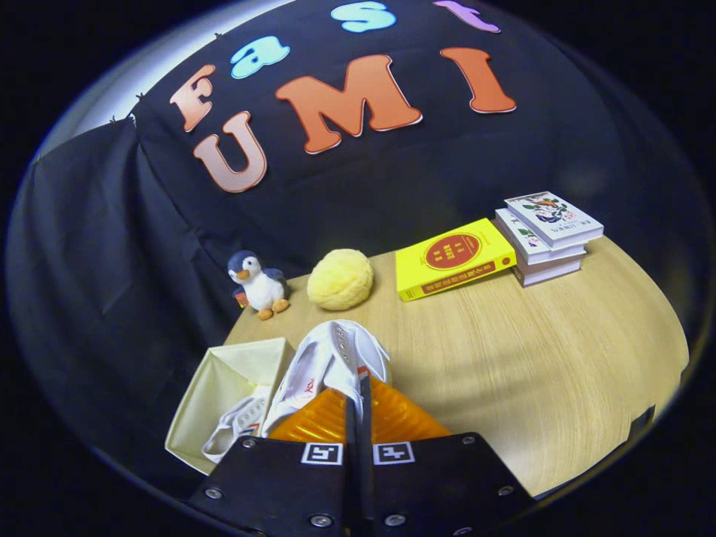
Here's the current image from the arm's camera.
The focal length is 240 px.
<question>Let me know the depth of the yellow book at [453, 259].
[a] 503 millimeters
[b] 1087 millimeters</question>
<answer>a</answer>
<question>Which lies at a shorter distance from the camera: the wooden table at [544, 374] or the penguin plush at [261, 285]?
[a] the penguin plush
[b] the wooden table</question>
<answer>b</answer>
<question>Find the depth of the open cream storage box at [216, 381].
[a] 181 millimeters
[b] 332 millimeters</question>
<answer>b</answer>
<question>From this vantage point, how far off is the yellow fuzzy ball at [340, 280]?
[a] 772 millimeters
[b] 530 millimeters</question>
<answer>b</answer>
